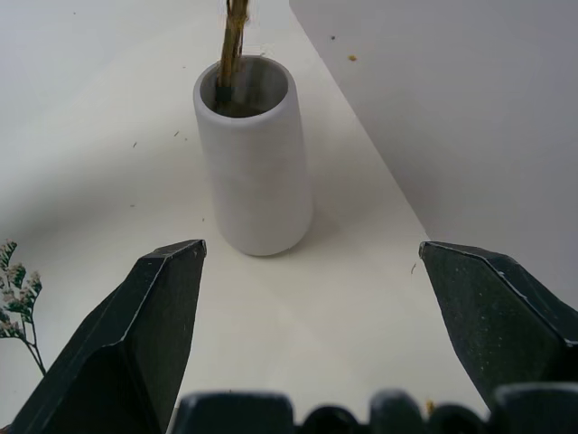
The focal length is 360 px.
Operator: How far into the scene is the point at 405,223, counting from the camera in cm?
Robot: 31.5 cm.
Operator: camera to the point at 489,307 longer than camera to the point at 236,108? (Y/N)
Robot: N.
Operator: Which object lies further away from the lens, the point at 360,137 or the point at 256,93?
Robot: The point at 360,137.
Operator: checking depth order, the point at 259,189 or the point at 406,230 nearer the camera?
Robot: The point at 259,189.
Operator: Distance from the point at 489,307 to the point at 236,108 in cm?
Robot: 18.3 cm.
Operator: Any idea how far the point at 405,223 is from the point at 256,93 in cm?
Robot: 17.8 cm.
